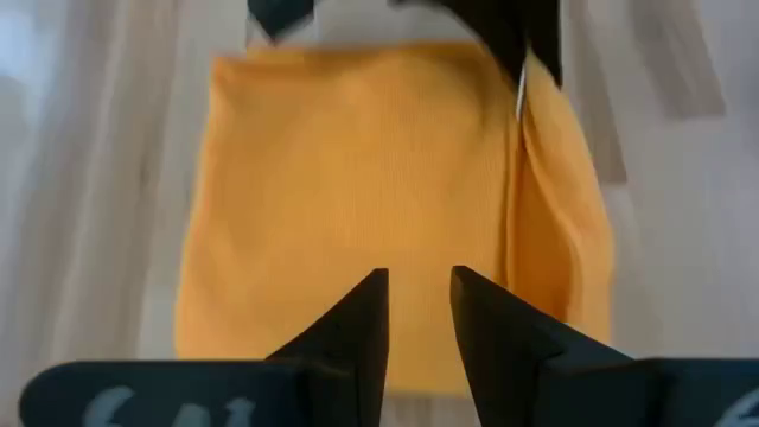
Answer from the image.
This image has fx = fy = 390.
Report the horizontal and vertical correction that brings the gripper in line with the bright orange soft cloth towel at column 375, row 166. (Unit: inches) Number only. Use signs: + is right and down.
-0.5, -0.7
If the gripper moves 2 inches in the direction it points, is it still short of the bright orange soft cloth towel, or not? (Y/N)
Y
